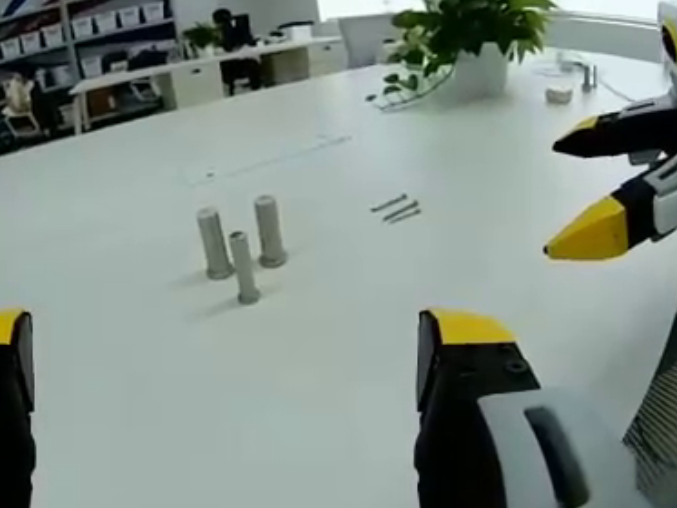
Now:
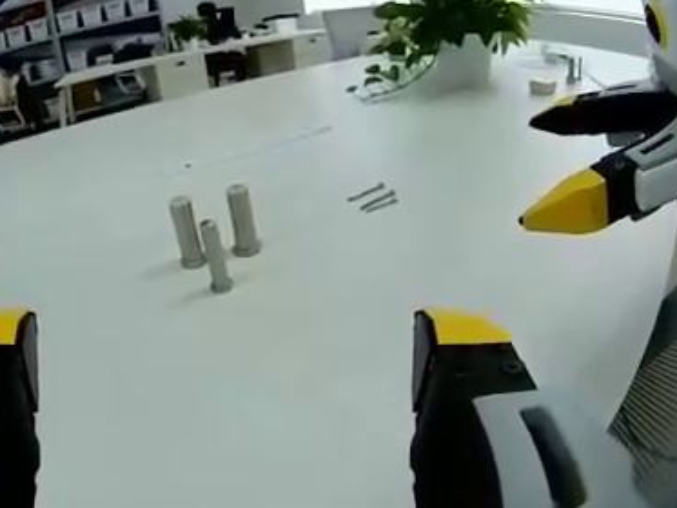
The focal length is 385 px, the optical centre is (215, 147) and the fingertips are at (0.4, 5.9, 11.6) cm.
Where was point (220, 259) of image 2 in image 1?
[249, 270]
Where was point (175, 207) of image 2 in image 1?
[202, 219]
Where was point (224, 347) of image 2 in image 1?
[251, 358]
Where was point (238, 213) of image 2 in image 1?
[266, 223]
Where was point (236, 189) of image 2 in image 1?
[264, 200]
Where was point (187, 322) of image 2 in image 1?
[209, 332]
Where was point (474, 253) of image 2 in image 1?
[495, 264]
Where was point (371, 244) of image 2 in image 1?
[394, 254]
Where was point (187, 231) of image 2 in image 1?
[214, 242]
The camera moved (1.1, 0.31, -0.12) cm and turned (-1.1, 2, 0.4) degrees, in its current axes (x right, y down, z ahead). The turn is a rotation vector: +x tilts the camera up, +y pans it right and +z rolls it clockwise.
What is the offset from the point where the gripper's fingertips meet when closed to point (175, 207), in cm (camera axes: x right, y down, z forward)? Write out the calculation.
In image 1: (202, 219)
Lens distortion: too large to triangulate
Depth ≈ 32.2 cm
Right of the camera = (x - centre x) × depth / focal length = (175 - 215) × 32.2 / 385 = -3.3 cm
Down from the camera = (y - centre y) × depth / focal length = (207 - 147) × 32.2 / 385 = 5.0 cm
Offset = (right, down, depth) - fingertips = (-3.3, 5.0, 32.2) - (0.4, 5.9, 11.6) = (-3.7, -0.9, 20.6) cm
Would the fingertips close on that exact spot? no
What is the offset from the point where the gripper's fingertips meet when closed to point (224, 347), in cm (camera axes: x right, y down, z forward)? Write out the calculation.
In image 1: (251, 358)
Lens distortion: too large to triangulate
Depth ≈ 24.0 cm
Right of the camera ≈ 0.6 cm
Down from the camera ≈ 13.8 cm
Offset = (right, down, depth) - fingertips = (0.6, 13.8, 24.0) - (0.4, 5.9, 11.6) = (0.2, 7.9, 12.4) cm
Would the fingertips close on that exact spot? no
